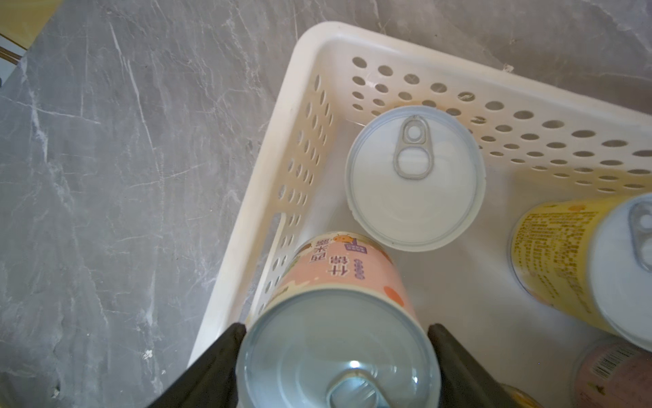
The span of the white-lidded can near (415, 165) from edge to edge is 3.1 inches.
Measured point to point, the yellow can near (580, 248) and the white perforated basket near (564, 146) are 2.1 inches apart.
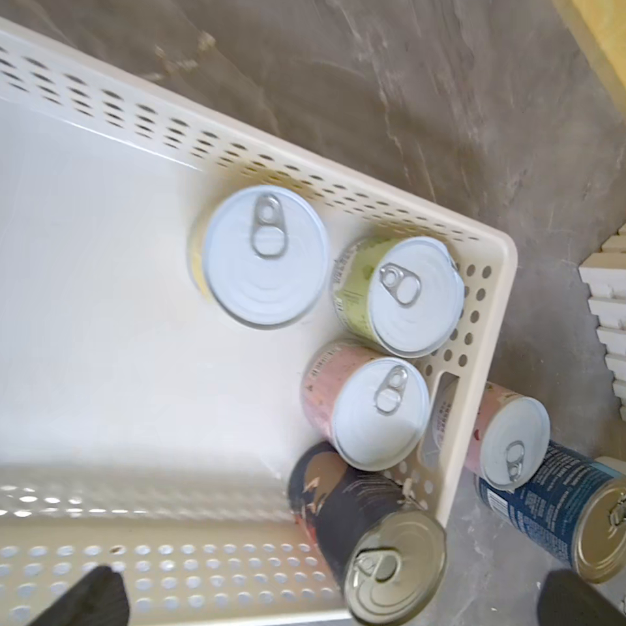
The span of the pink can near (363, 391) from edge to edge is 3.7 inches.
Measured point to point, the white perforated basket near (29, 418) and the pink can near (363, 391) are 8.2 inches apart.
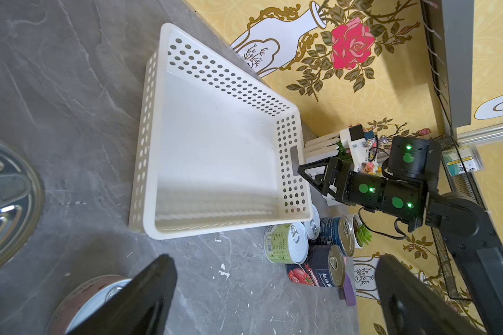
The span of the green can from edge to edge is 3.6 inches.
Measured point to point, the white perforated basket near (221, 148) and the green can near (286, 241) are 8.4 inches apart.
